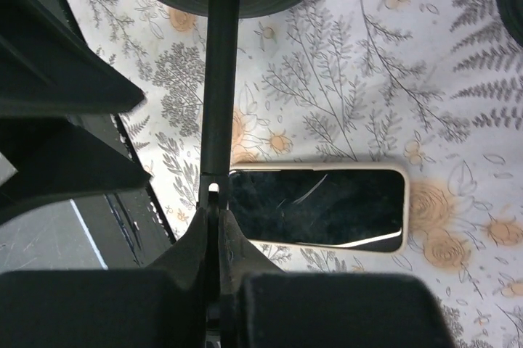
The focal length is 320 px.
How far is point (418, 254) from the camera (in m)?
0.250
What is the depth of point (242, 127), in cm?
28.3
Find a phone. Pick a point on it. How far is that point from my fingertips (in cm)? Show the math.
Where the fingertips would meet: pixel (216, 216), depth: about 14.9 cm
Phone: pixel (331, 206), depth: about 25.7 cm
Ahead = object depth - fingertip depth = 25.7 - 14.9 = 10.8 cm
Right of the fingertips: about 9.4 cm
Down from the fingertips: about 0.5 cm
Total distance = sqrt(ahead^2 + right^2 + down^2) = sqrt(10.8^2 + 9.4^2 + 0.5^2) = 14.3 cm
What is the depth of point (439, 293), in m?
0.251
